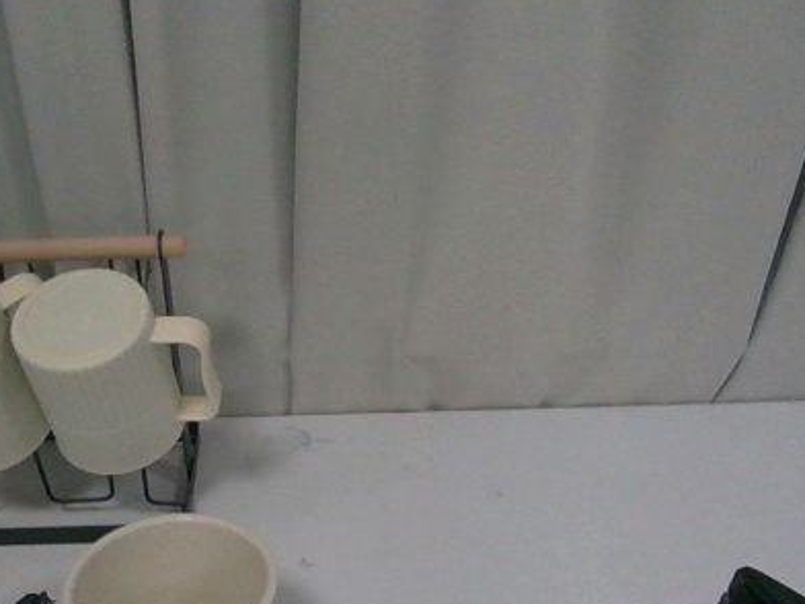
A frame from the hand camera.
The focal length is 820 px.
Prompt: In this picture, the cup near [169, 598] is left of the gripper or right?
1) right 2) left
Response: 2

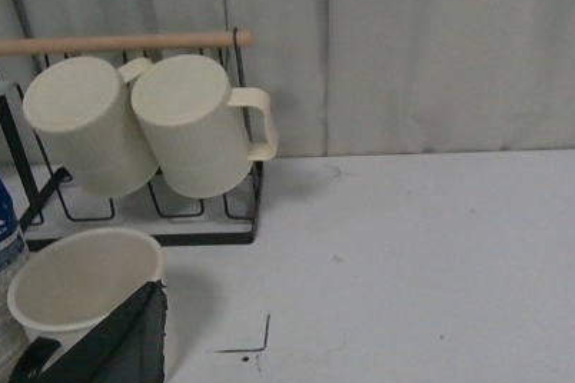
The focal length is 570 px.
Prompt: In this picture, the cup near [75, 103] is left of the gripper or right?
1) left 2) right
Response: 1

